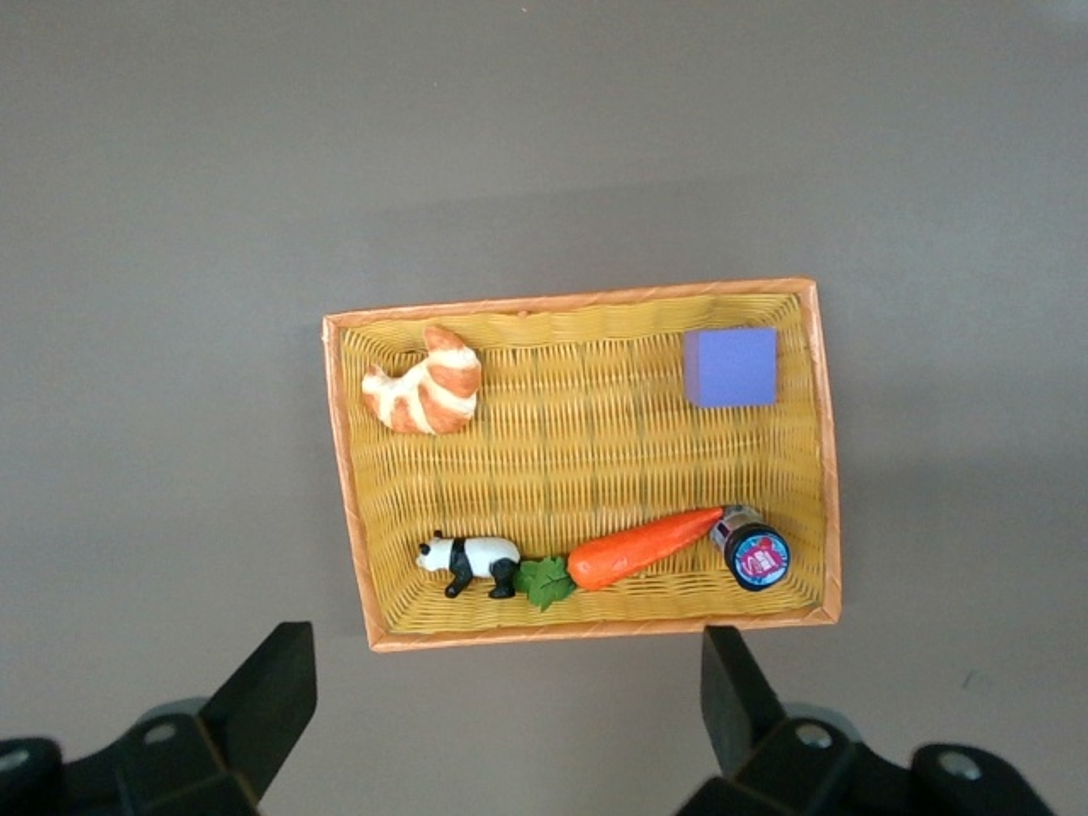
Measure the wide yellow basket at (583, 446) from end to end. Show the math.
Physical size ≈ 39.8 cm
Edge pixels: (341, 483), (833, 448)
Size in pixels = √((833 - 341)² + (483 - 448)²) = 493 px
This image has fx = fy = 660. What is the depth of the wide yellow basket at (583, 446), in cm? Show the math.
Depth = focal length × physical size / size in pixels = 660 × 39.8 / 493 = 53.3 cm
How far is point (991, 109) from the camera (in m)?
0.560
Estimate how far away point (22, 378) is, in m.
0.602
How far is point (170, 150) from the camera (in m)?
0.580
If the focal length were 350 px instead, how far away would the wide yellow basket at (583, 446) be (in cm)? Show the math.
Depth = focal length × physical size / size in pixels = 350 × 39.8 / 493 = 28.3 cm
